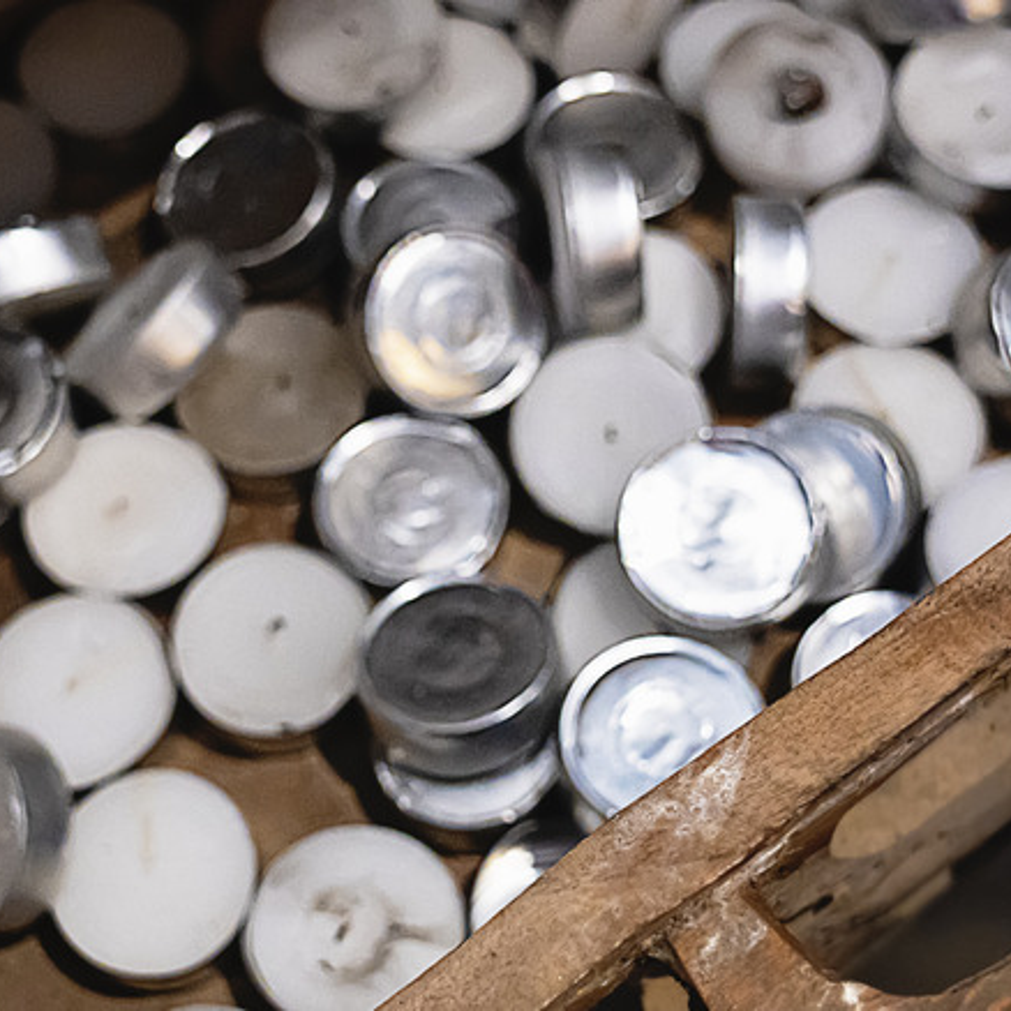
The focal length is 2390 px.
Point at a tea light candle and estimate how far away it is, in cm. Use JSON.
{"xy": [155, 875], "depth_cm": 44.0}
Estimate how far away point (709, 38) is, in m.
0.505
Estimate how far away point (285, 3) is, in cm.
48.6
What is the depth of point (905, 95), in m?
0.492
